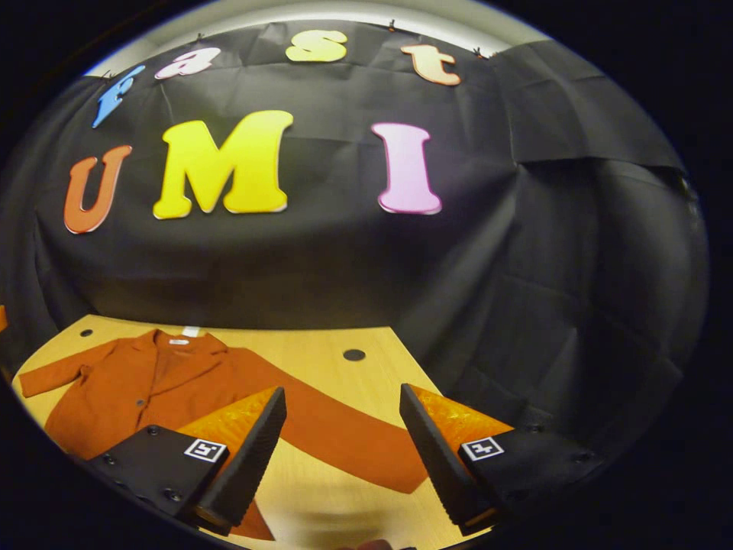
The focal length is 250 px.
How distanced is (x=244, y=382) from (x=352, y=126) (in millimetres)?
709

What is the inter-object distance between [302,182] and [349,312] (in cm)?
39.9

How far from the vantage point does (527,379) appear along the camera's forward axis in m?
0.537

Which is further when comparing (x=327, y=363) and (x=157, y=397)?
(x=327, y=363)

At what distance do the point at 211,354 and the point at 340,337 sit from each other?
33.9cm

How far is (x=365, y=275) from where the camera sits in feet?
2.052

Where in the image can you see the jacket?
(121, 390)

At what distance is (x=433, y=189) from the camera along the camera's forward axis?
0.588 meters

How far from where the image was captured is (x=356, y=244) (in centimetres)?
58.5

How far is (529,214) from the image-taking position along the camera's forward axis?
58.7cm

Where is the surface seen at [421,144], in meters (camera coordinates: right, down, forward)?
(0.157, -0.396, 0.562)

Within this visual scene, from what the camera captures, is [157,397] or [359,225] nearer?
[157,397]

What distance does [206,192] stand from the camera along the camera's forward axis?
454mm

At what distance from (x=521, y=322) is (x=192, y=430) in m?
0.755

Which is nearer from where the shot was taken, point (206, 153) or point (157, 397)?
point (157, 397)

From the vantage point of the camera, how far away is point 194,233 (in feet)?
1.541

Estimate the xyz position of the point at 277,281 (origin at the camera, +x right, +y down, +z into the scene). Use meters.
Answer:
(-0.218, 0.017, 0.573)

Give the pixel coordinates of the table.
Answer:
(312, 343)

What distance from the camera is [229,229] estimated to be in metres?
0.492
